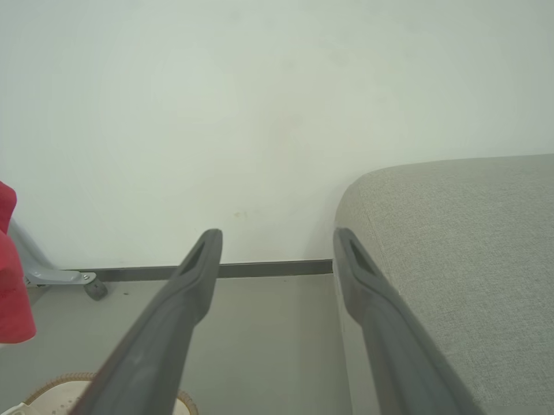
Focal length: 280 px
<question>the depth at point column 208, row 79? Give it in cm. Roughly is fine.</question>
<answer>55</answer>
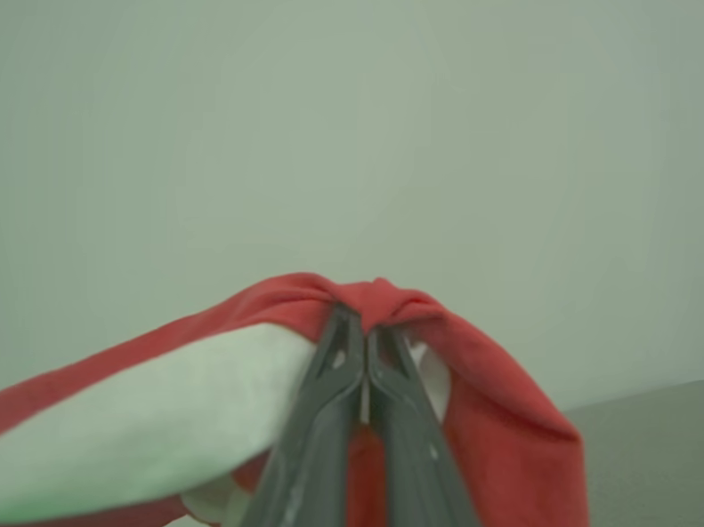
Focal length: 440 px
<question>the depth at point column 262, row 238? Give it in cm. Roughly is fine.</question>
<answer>55</answer>
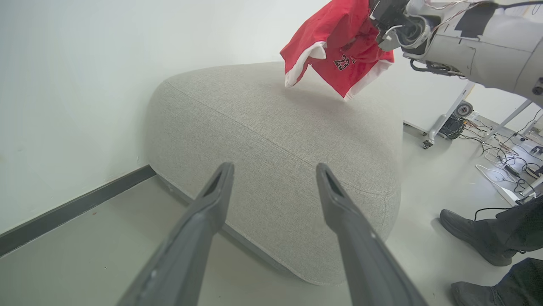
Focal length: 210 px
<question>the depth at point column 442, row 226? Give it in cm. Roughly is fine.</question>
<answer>87</answer>
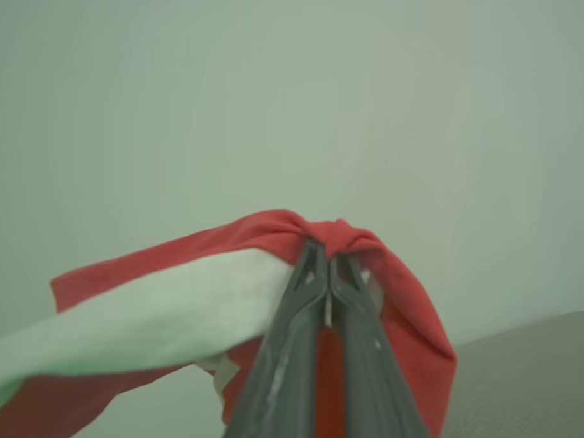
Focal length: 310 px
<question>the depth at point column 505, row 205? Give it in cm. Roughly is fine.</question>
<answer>78</answer>
